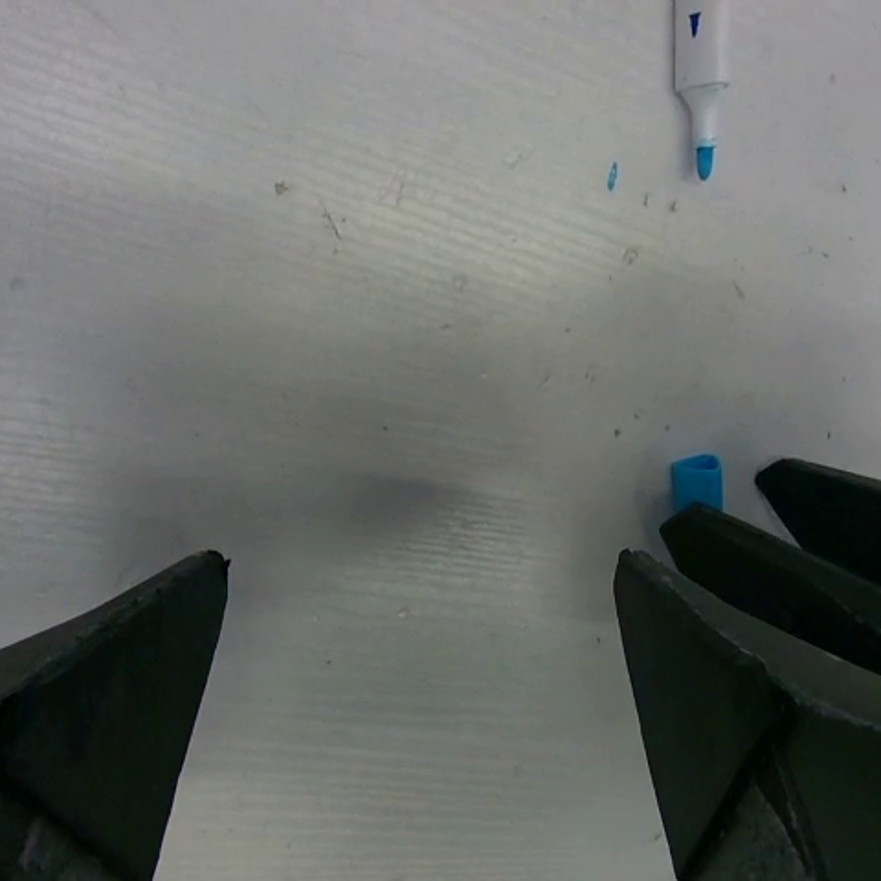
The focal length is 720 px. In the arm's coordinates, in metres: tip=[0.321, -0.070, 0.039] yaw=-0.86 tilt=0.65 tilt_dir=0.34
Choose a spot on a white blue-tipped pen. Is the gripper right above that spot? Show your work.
White blue-tipped pen: at (700, 54)
Where the gripper would land: (398, 515)
Error right in the image ≈ 0.072 m
Error up in the image ≈ 0.110 m
Image right, in the arm's axes = (cos(yaw), sin(yaw)) = (cos(-0.86), sin(-0.86)) = (0.652, -0.758)
Image up, in the arm's axes = (-sin(yaw), cos(yaw)) = (0.758, 0.652)
Move = error right × image right + error up × image up = 0.072 × (0.652, -0.758) + 0.110 × (0.758, 0.652) = (0.130, 0.017) m
New position = tip + move = (0.321, -0.070) + (0.130, 0.017) = (0.451, -0.053) m
Length of the move = √(0.130² + 0.017²) = 0.131 m
Lined up (within 0.02 m)? 0.131 ≥ 0.02, so no
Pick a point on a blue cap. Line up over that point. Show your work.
Blue cap: at (696, 476)
Where the gripper would land: (398, 515)
Error right in the image ≈ 0.080 m
Error up in the image ≈ 0.006 m
Image right, in the arm's axes = (cos(yaw), sin(yaw)) = (cos(-0.86), sin(-0.86)) = (0.652, -0.758)
Image up, in the arm's axes = (-sin(yaw), cos(yaw)) = (0.758, 0.652)
Move = error right × image right + error up × image up = 0.080 × (0.652, -0.758) + 0.006 × (0.758, 0.652) = (0.057, -0.057) m
New position = tip + move = (0.321, -0.070) + (0.057, -0.057) = (0.378, -0.127) m
Length of the move = √(0.057² + (-0.057)²) = 0.081 m
Lined up to begin with (within 0.02 m)? 0.081 ≥ 0.02, so no
